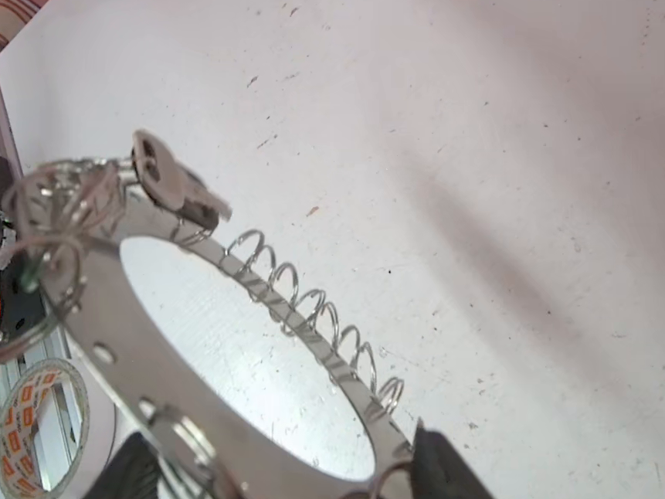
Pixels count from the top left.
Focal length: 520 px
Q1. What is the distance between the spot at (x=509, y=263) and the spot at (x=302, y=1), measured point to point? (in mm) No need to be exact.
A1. 252mm or so.

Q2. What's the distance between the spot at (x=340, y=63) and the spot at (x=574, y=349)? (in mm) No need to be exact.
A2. About 227mm.

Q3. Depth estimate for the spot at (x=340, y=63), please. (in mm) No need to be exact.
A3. Around 373mm.

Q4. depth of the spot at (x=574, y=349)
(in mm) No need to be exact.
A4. It's 278mm away.

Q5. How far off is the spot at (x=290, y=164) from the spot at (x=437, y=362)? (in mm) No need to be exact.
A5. approx 157mm

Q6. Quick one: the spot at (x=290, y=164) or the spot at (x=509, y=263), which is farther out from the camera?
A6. It's the spot at (x=290, y=164).

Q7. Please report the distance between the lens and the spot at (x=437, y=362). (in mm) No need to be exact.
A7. It's roughly 300mm from the lens.

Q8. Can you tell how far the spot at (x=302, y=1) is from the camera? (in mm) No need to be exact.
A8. Depth: 403mm.

